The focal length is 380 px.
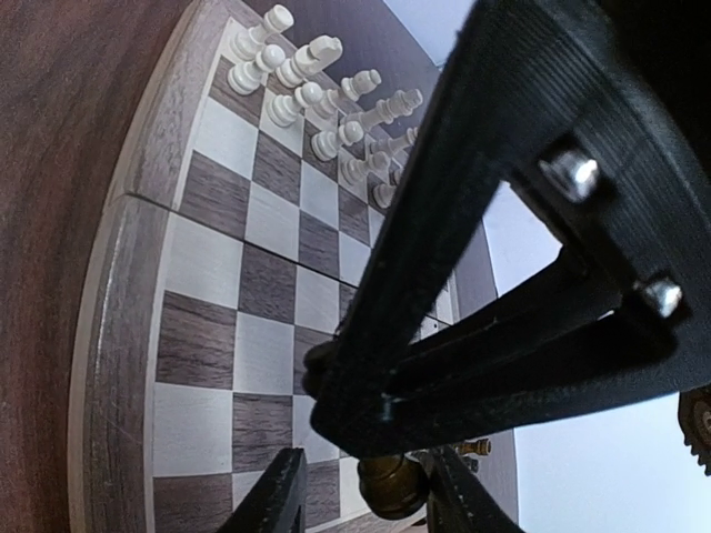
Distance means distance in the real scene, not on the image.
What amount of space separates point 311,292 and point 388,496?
0.352ft

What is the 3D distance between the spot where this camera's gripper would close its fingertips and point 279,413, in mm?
57

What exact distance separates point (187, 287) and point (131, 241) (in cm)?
2.5

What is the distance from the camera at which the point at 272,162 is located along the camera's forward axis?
0.17m

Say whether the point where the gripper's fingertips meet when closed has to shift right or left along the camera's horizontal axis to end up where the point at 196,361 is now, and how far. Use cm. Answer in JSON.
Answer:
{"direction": "left", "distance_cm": 5.6}

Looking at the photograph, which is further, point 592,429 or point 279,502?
point 592,429

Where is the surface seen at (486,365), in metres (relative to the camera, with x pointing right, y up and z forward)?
(0.027, -0.022, 0.075)

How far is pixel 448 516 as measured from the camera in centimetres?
7.0

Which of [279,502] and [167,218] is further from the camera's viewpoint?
[167,218]

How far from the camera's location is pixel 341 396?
0.207 feet

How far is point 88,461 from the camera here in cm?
7.5

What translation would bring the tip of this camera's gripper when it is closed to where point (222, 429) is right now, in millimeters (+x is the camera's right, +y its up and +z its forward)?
(-49, -2, 23)

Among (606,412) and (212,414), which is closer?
(212,414)

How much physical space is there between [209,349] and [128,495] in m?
0.06

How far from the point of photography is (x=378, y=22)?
0.44 metres

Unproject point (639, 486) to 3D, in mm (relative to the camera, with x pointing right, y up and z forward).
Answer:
(452, -363, 419)

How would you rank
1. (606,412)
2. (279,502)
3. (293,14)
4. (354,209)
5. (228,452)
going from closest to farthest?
(279,502)
(228,452)
(354,209)
(293,14)
(606,412)

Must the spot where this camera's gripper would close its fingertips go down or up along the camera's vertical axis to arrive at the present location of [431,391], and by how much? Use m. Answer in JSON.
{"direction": "up", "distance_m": 0.031}

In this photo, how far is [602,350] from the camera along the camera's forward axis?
0.05m

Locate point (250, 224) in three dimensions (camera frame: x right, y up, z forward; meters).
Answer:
(-0.045, 0.016, 0.149)

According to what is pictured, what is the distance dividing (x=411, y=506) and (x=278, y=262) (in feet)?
0.36

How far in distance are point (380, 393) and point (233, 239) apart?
0.10 metres

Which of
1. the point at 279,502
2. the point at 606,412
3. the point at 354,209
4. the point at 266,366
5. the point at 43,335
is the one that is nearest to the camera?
the point at 279,502

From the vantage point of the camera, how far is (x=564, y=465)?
1.624 ft

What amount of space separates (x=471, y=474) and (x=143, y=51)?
21.0cm

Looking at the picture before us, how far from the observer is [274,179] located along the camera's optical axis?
0.17 m

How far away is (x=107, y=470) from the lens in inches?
3.06
